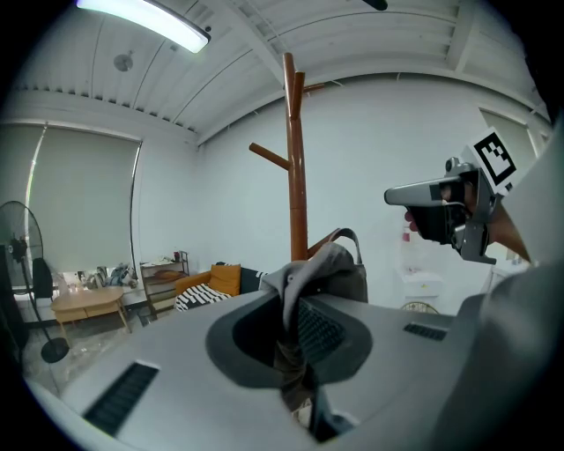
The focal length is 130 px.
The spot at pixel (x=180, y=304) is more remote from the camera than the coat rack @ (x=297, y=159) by 93 centimeters.
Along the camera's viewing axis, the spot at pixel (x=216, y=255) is 178 centimeters out.
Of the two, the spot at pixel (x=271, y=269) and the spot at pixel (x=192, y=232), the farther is the spot at pixel (x=192, y=232).
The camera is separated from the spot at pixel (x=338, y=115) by 103 centimeters.
